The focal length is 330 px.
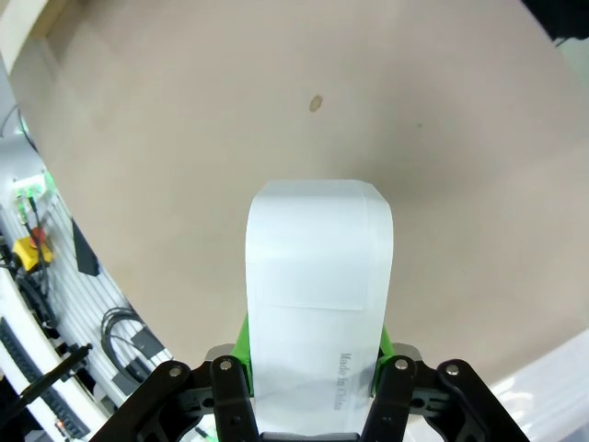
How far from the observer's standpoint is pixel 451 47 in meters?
0.25

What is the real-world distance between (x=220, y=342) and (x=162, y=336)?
0.09 m

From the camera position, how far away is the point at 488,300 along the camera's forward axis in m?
0.30

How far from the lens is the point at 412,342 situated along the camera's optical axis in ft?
1.09

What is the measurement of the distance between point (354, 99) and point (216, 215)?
0.610ft

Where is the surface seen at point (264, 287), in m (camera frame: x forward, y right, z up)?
(0.100, -0.009, -0.018)

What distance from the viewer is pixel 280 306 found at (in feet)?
0.33

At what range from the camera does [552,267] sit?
275 mm

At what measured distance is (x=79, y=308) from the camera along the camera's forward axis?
0.68m

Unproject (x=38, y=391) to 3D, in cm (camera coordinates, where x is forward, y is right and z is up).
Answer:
(43.5, -47.5, -30.2)

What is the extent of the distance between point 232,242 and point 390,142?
0.19 m

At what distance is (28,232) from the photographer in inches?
22.99

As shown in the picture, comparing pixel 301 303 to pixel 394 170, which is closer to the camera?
pixel 301 303

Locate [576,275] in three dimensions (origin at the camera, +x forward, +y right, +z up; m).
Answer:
(0.268, 0.307, -0.051)

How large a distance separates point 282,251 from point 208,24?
12.52 inches

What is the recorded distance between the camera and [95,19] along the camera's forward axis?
33.4cm

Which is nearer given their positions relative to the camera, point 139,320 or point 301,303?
point 301,303

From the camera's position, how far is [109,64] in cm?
34.4

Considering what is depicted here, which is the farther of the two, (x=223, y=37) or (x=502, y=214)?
(x=223, y=37)

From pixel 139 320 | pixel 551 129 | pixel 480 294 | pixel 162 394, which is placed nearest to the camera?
pixel 162 394

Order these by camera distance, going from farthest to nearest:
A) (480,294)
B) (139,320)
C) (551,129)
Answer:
(139,320) → (480,294) → (551,129)

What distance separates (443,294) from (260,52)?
304 mm

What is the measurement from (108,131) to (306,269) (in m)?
0.39
